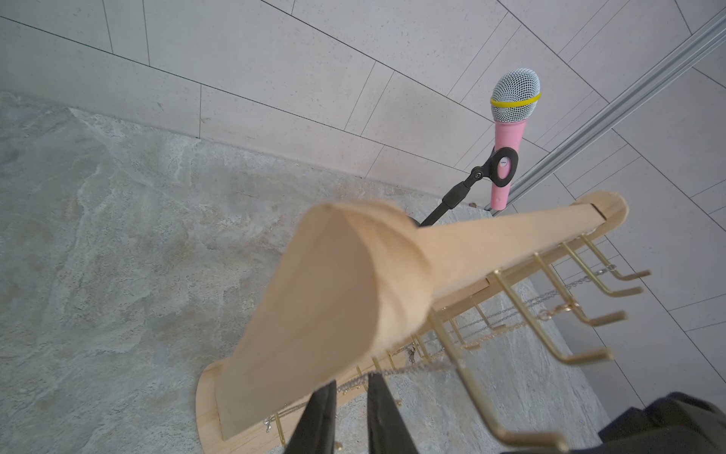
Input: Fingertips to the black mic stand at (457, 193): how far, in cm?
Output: 36.4 centimeters
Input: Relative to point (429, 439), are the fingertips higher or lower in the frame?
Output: higher
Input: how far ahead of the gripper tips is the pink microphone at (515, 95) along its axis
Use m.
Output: 0.263 meters
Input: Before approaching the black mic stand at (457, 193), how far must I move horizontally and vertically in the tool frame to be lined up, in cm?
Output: right by 16.5 centimeters, then down by 3.3 centimeters
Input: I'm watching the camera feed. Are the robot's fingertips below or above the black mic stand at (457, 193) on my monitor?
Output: below
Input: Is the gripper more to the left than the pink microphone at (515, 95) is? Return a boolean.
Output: true
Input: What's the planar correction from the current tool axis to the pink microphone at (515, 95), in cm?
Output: right by 18.5 centimeters, then up by 9.3 centimeters
